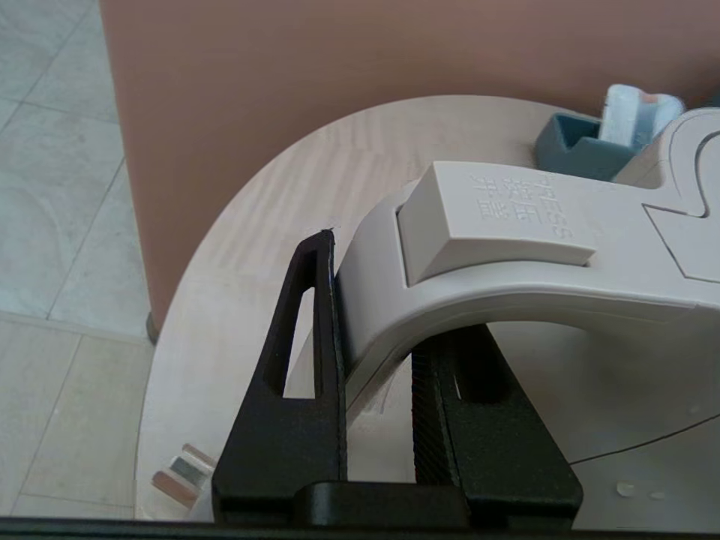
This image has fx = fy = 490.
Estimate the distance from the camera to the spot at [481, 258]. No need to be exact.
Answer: 84 mm
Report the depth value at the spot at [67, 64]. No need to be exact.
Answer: 1400 mm
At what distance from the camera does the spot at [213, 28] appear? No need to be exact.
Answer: 453 mm
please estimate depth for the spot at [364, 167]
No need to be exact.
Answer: 373 mm
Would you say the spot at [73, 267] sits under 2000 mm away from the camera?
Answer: yes
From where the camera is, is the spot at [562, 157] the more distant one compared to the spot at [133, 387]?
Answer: no
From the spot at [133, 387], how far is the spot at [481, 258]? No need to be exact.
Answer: 1036 mm
